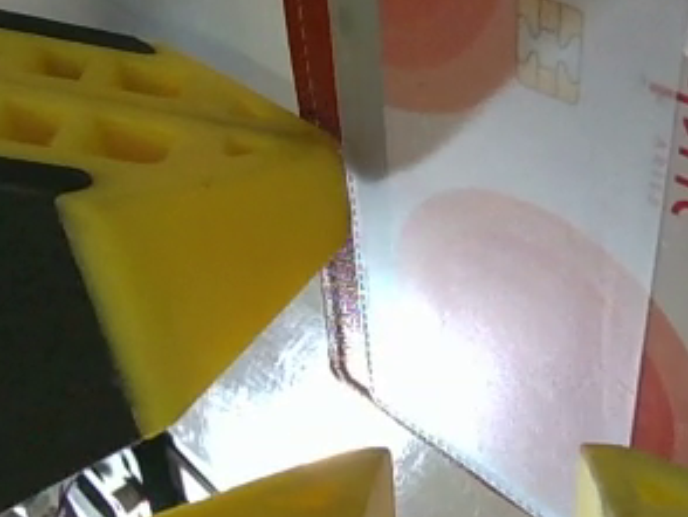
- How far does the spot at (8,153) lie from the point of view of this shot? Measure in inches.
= 4.4
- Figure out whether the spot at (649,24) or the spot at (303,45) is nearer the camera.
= spot at (649,24)
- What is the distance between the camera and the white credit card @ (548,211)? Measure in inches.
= 4.2
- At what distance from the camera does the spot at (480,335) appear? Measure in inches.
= 5.2
